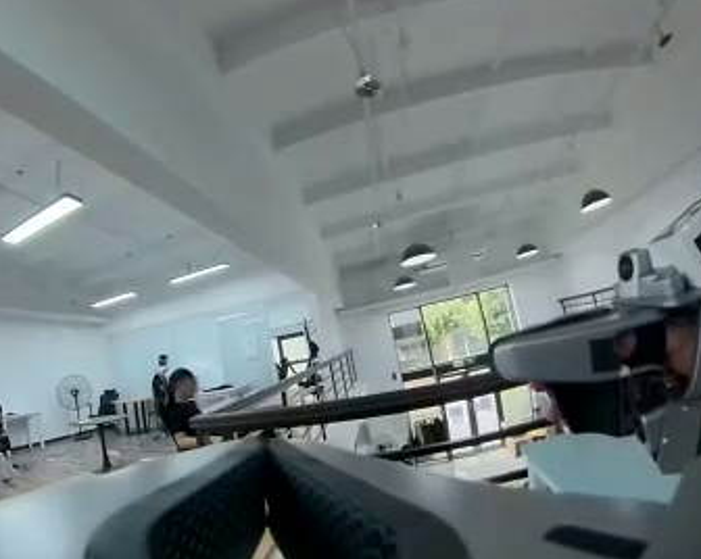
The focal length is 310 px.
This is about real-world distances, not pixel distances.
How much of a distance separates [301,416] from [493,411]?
962.2 centimetres

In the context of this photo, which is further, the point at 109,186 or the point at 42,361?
the point at 42,361

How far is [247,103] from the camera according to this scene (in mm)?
3151

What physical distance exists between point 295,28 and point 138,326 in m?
6.630

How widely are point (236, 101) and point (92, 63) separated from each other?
2.407 metres

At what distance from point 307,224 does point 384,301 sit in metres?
2.890

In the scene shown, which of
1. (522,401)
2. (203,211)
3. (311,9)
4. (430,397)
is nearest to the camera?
(430,397)

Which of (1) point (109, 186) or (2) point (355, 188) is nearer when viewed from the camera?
(1) point (109, 186)

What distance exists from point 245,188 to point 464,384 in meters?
2.192

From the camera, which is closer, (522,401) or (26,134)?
(26,134)

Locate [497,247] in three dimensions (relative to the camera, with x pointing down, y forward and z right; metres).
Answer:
(-0.785, 7.847, 3.642)

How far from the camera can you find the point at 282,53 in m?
2.662

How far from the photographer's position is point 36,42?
1.897 ft

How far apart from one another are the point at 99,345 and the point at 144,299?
6.406 feet

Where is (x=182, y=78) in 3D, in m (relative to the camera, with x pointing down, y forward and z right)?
(-1.370, 1.681, -1.034)

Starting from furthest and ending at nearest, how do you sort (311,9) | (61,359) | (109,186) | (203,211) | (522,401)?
(522,401)
(61,359)
(109,186)
(311,9)
(203,211)

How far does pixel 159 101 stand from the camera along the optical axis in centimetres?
136.5

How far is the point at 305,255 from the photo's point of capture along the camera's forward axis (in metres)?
4.792

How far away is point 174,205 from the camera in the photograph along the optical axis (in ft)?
5.546

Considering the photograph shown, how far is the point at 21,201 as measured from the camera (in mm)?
2787

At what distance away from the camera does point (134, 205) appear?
4.053 metres

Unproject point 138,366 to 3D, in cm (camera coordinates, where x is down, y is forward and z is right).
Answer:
(198.1, 579.5, -460.3)

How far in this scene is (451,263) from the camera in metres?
7.670
